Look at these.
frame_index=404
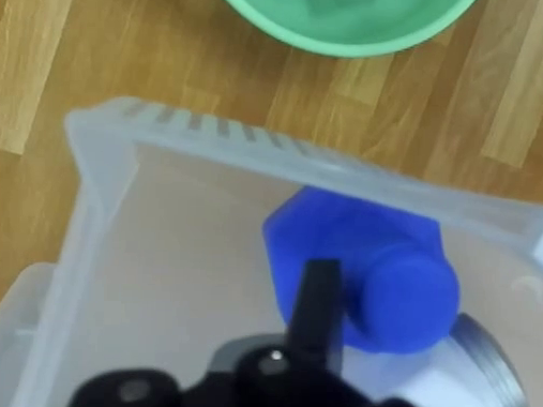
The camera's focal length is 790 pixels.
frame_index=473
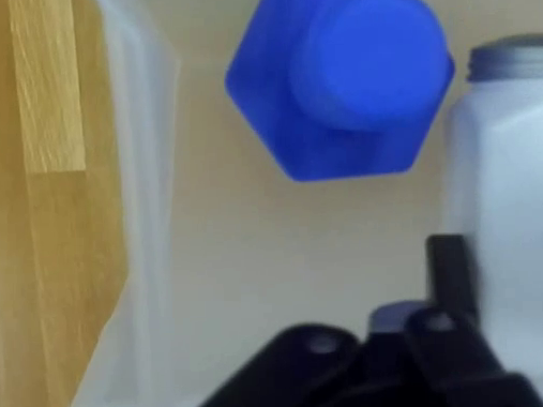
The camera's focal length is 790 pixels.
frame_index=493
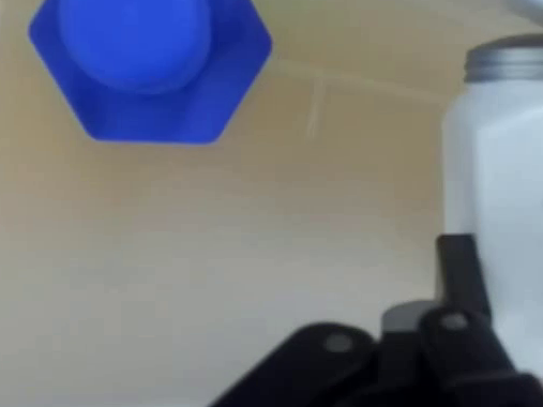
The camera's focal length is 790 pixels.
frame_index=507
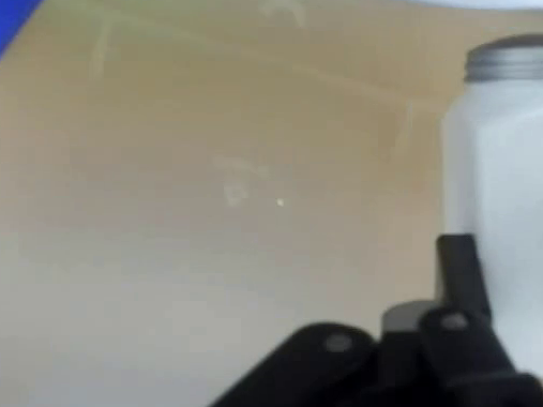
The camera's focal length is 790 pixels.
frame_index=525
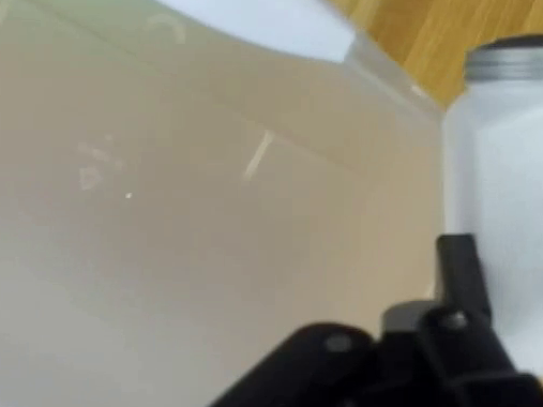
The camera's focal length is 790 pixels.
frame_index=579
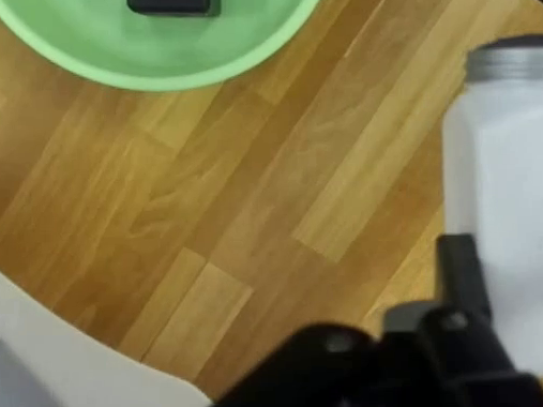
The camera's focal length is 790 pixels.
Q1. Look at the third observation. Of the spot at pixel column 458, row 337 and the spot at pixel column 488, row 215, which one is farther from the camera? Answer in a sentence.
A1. Between the spot at pixel column 488, row 215 and the spot at pixel column 458, row 337, the more distant from the lens is the spot at pixel column 488, row 215.

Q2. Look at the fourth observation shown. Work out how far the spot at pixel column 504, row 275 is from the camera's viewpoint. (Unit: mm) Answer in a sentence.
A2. By my estimate, the spot at pixel column 504, row 275 is 149 mm from the camera.

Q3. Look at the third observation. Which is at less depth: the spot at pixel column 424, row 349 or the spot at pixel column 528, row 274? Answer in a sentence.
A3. Between the spot at pixel column 424, row 349 and the spot at pixel column 528, row 274, the one closer to the camera is the spot at pixel column 424, row 349.

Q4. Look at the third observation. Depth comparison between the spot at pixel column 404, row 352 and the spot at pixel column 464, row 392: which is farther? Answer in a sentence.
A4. Comparing the spot at pixel column 404, row 352 with the spot at pixel column 464, row 392, the object at greater depth is the spot at pixel column 404, row 352.

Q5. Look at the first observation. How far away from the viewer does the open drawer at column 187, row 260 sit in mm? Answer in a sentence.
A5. The camera is separated from the open drawer at column 187, row 260 by 208 mm.

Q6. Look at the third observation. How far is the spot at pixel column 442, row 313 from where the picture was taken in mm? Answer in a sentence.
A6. The distance between the camera and the spot at pixel column 442, row 313 comes out to 126 mm.

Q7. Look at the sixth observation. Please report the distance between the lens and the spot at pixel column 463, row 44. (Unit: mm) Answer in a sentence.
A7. The range from the camera to the spot at pixel column 463, row 44 is 379 mm.

